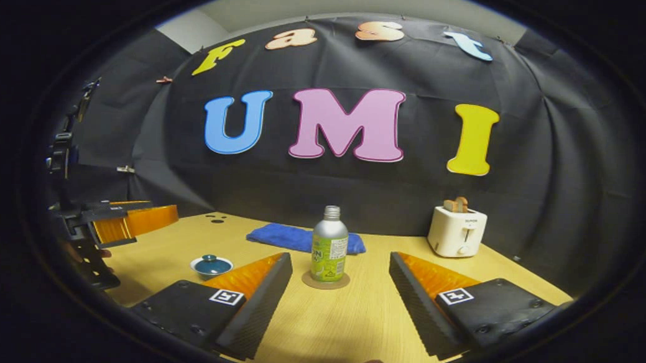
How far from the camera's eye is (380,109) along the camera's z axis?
650 mm

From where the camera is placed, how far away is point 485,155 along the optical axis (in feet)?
1.852

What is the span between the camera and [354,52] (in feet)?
2.194

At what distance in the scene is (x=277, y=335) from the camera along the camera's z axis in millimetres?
195

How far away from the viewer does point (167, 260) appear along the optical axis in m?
0.369

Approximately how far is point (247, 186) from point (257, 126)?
27.9cm

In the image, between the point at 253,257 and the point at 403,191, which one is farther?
the point at 403,191

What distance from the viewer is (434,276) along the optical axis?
0.094 m

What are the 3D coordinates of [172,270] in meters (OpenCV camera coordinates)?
(-0.351, 0.217, 0.324)

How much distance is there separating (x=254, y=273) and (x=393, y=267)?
0.315ft

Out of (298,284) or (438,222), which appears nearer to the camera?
(298,284)

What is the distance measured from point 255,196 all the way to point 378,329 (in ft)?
2.326

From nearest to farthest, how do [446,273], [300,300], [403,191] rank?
[446,273] < [300,300] < [403,191]

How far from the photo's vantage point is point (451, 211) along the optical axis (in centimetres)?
52.9

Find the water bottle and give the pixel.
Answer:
(329, 245)

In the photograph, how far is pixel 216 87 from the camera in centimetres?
77.3

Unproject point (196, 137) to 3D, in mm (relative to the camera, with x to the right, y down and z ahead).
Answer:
(-589, -248, 803)

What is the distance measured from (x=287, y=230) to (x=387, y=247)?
1.087ft
